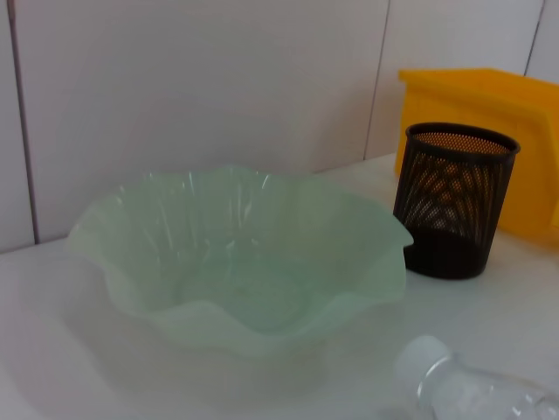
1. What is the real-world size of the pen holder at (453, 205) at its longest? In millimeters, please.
126
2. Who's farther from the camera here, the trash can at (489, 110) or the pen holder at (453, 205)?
trash can
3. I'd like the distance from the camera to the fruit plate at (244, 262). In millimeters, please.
410
